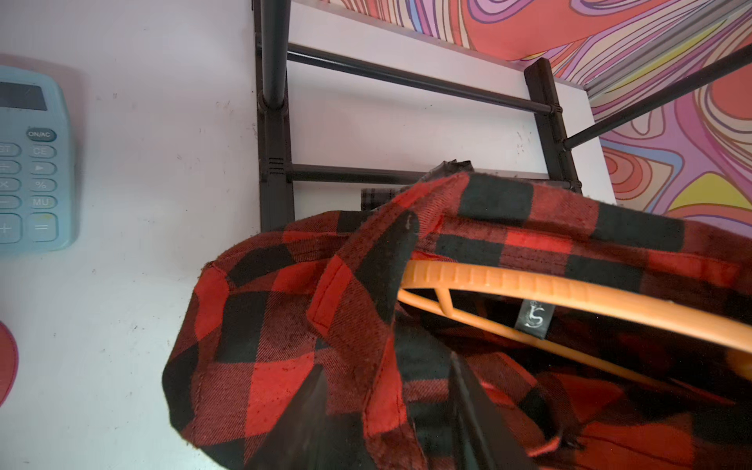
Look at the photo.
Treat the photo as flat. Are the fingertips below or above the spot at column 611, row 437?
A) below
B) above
B) above
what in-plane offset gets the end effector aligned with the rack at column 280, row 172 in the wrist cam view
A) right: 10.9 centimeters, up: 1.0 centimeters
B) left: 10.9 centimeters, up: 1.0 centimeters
B) left: 10.9 centimeters, up: 1.0 centimeters
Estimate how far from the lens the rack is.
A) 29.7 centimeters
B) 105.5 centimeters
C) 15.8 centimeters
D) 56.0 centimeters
A) 29.7 centimeters
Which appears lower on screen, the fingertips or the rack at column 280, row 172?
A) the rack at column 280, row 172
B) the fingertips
B) the fingertips
